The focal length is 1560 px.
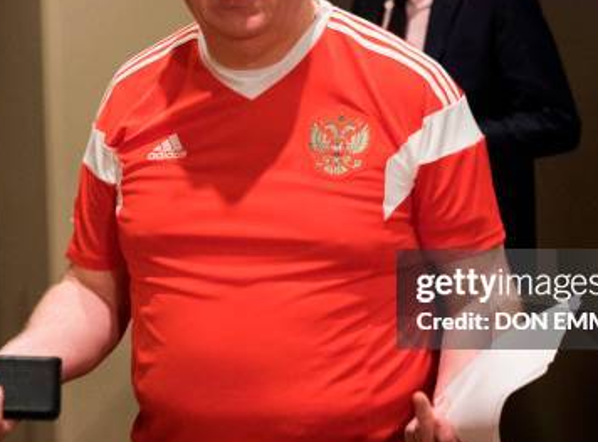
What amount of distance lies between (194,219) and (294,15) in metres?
0.32

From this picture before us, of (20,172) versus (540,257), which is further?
(540,257)

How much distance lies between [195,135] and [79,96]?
0.81 metres

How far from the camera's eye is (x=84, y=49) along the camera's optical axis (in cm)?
292

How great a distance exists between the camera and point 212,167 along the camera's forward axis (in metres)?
2.16

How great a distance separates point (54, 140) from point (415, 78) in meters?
0.99

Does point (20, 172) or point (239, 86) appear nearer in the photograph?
point (239, 86)

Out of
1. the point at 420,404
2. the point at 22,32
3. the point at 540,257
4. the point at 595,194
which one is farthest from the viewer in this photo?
the point at 595,194

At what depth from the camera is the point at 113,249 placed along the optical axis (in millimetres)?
2333

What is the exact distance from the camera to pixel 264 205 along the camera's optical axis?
2.12 m

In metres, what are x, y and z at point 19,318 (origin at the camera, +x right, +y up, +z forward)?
(-0.60, -0.21, 3.36)

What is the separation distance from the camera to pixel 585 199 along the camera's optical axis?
5.40m

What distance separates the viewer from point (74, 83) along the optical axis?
2928mm

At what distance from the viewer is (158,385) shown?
2194 mm

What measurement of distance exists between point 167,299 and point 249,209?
18 cm

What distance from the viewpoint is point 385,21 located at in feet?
12.4

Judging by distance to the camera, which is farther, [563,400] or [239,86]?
[563,400]

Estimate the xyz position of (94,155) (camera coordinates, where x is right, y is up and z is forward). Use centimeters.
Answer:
(-30, 10, 230)

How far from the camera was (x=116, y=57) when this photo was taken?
9.67 feet

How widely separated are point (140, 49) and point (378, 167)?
951 millimetres

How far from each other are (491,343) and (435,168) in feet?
0.82

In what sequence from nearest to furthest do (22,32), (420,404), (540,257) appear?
1. (420,404)
2. (22,32)
3. (540,257)

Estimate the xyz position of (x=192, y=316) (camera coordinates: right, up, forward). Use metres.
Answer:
(-0.15, -0.13, 2.15)
